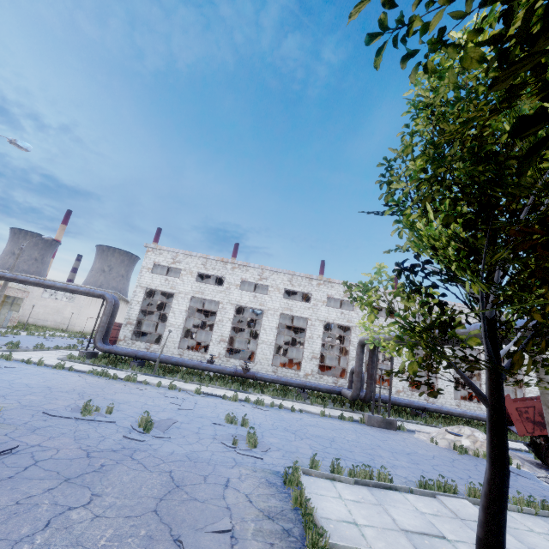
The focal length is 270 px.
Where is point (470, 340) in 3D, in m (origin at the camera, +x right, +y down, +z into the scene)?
(3.27, 1.11, 4.58)

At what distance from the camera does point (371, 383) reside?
19.5 metres

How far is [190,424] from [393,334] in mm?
11173

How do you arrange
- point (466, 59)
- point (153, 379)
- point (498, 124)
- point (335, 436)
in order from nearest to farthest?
point (466, 59)
point (498, 124)
point (335, 436)
point (153, 379)

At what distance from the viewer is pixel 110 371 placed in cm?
1800

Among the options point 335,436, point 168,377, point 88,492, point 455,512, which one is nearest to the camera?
point 88,492

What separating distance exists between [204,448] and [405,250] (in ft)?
26.4

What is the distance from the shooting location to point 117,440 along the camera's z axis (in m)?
7.77

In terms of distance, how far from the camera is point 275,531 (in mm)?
5109

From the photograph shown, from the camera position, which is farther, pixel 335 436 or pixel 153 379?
pixel 153 379

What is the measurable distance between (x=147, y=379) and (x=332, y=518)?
49.9ft

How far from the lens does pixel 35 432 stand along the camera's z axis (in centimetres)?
732

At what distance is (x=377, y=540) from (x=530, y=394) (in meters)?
32.7

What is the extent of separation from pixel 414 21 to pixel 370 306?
4.73m

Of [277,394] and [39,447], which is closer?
[39,447]

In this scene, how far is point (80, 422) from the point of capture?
8578 mm

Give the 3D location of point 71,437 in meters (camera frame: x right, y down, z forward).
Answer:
(-5.51, 4.42, 7.46)

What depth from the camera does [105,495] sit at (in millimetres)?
5246

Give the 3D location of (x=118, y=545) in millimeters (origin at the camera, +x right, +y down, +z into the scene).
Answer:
(-2342, 4071, 4129)

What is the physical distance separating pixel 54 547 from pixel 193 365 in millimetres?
18183

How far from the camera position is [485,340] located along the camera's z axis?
3.95 metres

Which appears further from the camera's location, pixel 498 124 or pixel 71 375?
pixel 71 375

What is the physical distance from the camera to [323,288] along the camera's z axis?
2845 cm
